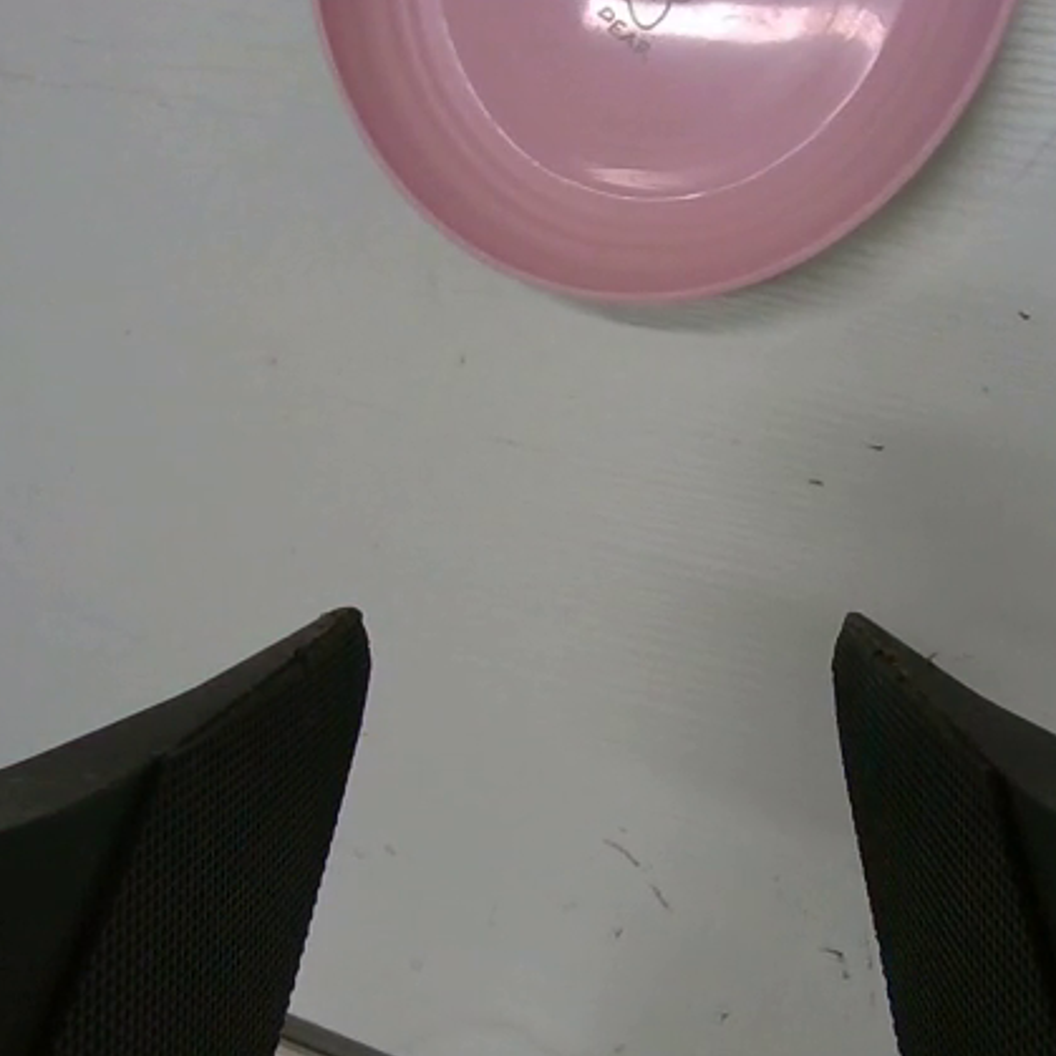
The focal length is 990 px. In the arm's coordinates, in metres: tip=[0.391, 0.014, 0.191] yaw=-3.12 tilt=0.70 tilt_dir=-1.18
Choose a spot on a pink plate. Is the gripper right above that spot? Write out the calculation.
Pink plate: at (643, 102)
Where the gripper would land: (784, 445)
Error right in the image ≈ -0.047 m
Error up in the image ≈ 0.104 m
Image right, in the arm's axes = (cos(yaw), sin(yaw)) = (cos(-3.12), sin(-3.12)) = (-1.000, -0.022)
Image up, in the arm's axes = (-sin(yaw), cos(yaw)) = (0.022, -1.000)
Move = error right × image right + error up × image up = -0.047 × (-1.000, -0.022) + 0.104 × (0.022, -1.000) = (0.049, -0.103) m
New position = tip + move = (0.391, 0.014) + (0.049, -0.103) = (0.440, -0.089) m
Distance to move = √(0.049² + (-0.103)²) = 0.114 m
Lined up (within 0.02 m)? 0.114 ≥ 0.02, so no
